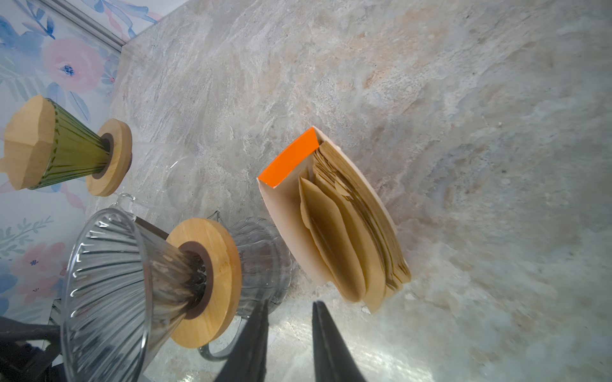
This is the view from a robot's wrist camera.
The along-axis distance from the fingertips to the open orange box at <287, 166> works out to 8.8cm.
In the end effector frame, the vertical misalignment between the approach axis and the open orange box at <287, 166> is 3.1cm up.
